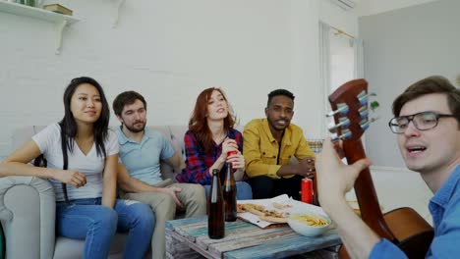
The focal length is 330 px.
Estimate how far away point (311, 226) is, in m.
1.263
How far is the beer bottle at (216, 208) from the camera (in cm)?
125.3
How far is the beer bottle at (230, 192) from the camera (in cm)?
144.1
